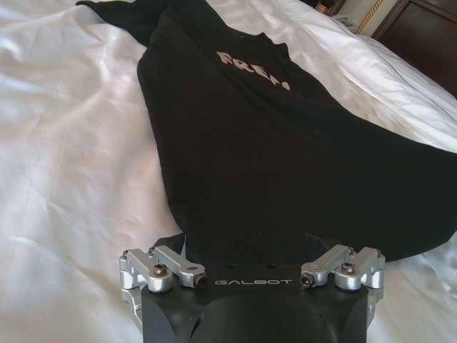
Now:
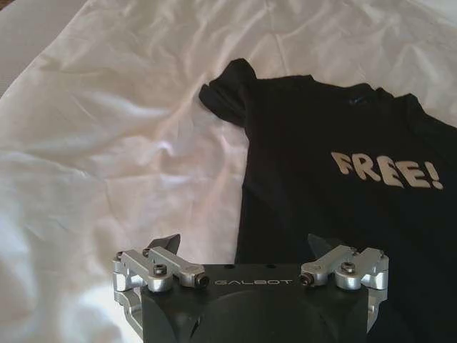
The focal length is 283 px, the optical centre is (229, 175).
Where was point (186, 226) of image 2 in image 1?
[21, 140]
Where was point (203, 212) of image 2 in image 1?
[55, 130]
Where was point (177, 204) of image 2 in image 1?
[13, 112]
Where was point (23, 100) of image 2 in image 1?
out of view
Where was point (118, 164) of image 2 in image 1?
out of view
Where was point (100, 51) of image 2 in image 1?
out of view
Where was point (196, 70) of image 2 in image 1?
out of view
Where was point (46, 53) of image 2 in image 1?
out of view
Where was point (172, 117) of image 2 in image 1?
[30, 22]
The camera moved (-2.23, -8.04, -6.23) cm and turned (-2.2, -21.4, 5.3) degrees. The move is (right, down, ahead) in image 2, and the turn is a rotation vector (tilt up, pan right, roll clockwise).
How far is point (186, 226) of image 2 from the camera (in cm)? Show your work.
Match in image 1: (21, 140)
Lens distortion: small
Without the rotation = (21, 140) rotated by (2.2, 21.4, -5.3) degrees = (151, 147)
Shift in y = 147 − 226 = -79 px
Pixels from centre = 147 − 175 = -28 px
Depth = (focal length × move down − pixels from centre × move ahead) / shift = (283 × (-8.04) − (-28) × (-6.23)) / (-79) = (-2275.32 − 174.44) / (-79) = -2449.76 / (-79) = 31.0 cm
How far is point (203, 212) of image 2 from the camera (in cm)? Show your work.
Match in image 1: (55, 130)
Lens distortion: small
Without the rotation = (55, 130) rotated by (2.2, 21.4, -5.3) degrees = (174, 135)
Shift in y = 135 − 212 = -77 px
Pixels from centre = 135 − 175 = -40 px
Depth = (focal length × move down − pixels from centre × move ahead) / shift = (283 × (-8.04) − (-40) × (-6.23)) / (-77) = (-2275.32 − 249.2) / (-77) = -2524.52 / (-77) = 32.8 cm
